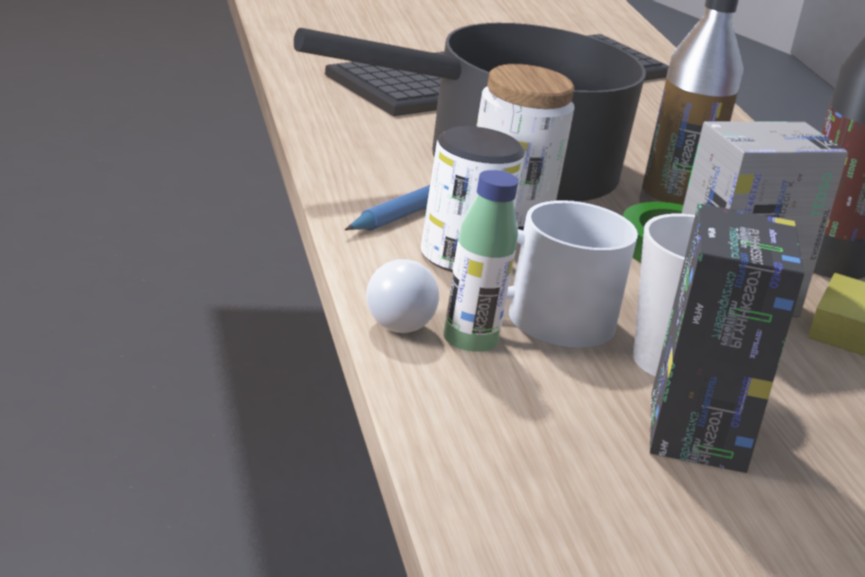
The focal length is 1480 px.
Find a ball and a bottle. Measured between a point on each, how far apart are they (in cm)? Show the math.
Ball: pixel (403, 296), depth ≈ 111.8 cm
Bottle: pixel (483, 265), depth ≈ 110.9 cm
Offset in the image plane ≈ 6.5 cm
Depth offset = 111.8 - 110.9 = 0.9 cm
Distance = √(offset in the image plane² + depth offset²) = √(6.5² + 0.9²) = 6.6 cm
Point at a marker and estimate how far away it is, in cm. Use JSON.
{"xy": [391, 210], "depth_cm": 131.8}
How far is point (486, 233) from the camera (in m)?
1.099
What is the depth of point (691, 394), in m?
1.021
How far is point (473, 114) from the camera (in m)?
1.409
